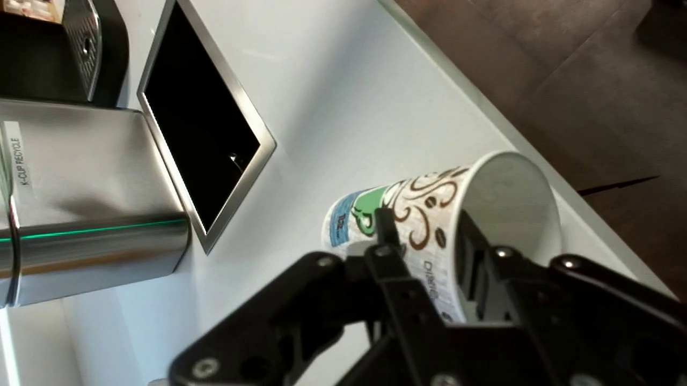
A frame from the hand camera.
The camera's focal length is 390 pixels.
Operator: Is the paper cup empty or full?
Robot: Empty
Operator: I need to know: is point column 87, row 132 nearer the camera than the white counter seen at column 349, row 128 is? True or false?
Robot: False
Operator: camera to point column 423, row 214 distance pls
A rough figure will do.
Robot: ~17 centimetres
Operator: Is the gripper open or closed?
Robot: The gripper is open, with its fingers spread apart around the cup's side.
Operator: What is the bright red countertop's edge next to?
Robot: The countertop is white, not red; its edge is next to the brown floor.
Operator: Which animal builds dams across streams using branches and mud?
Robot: The beaver builds dams from branches and mud.
